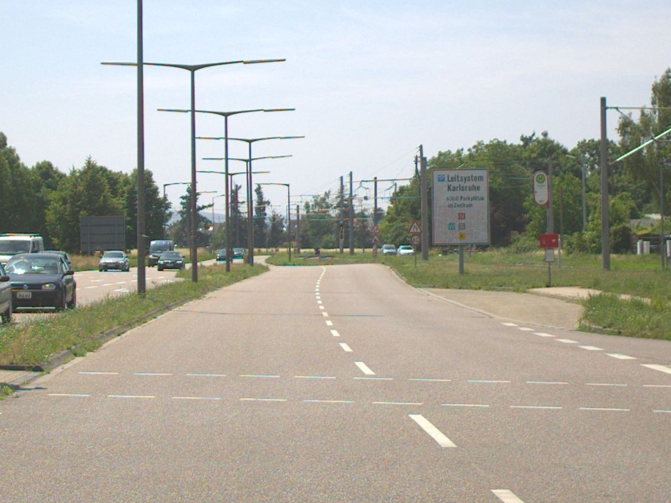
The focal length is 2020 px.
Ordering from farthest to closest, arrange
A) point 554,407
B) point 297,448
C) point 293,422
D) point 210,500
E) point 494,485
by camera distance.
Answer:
point 554,407 > point 293,422 > point 297,448 > point 494,485 > point 210,500

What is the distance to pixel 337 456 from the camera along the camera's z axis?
48.3 ft

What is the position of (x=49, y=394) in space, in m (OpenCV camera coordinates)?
(-2.94, 1.46, 20.68)

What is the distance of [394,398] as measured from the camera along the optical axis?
68.1ft

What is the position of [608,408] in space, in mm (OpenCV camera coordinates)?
(2660, 1517, 19748)

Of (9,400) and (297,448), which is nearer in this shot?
(297,448)

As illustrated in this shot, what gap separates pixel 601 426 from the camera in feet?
57.8

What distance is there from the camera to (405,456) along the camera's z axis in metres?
14.7

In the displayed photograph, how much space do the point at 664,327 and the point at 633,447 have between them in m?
22.5

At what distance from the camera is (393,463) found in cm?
1426

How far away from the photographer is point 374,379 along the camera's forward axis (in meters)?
23.8

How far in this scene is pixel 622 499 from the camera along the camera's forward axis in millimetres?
12354

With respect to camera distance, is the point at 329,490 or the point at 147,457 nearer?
the point at 329,490

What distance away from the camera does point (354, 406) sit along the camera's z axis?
19.6 metres

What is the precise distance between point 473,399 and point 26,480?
8298 mm

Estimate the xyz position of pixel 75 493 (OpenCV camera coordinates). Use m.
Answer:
(-1.60, 1.47, 12.32)

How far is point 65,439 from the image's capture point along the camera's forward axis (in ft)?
51.6

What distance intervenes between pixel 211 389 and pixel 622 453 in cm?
730

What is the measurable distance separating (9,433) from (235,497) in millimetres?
4487

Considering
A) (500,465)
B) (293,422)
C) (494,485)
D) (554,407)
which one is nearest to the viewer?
(494,485)

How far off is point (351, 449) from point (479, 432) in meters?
1.93

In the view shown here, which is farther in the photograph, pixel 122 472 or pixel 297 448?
pixel 297 448

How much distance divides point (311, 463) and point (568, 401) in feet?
22.9
